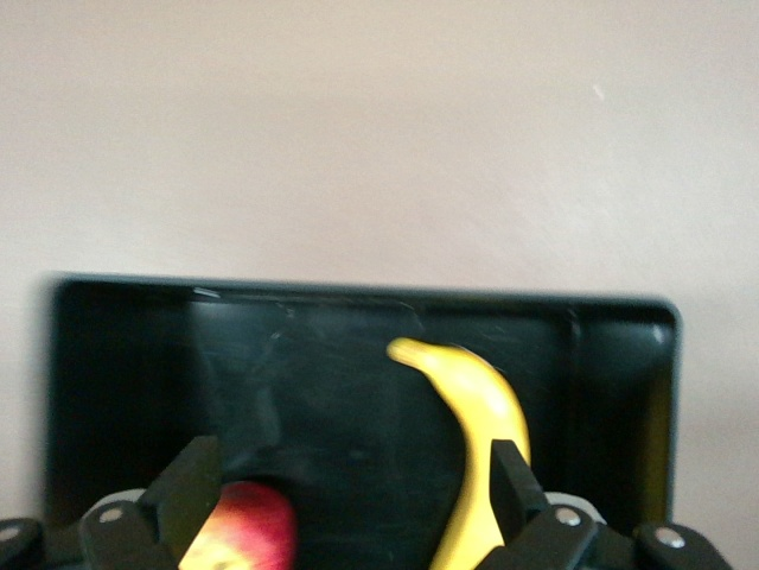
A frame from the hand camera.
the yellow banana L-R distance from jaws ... 0.07 m right
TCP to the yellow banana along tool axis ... 0.13 m
